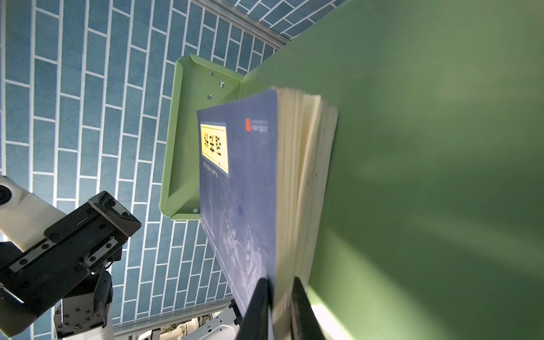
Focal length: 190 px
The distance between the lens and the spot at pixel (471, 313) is 6.7 centimeters.
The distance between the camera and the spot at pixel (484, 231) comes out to 6.6 centimeters.
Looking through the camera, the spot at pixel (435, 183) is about 7.9 centimeters away.
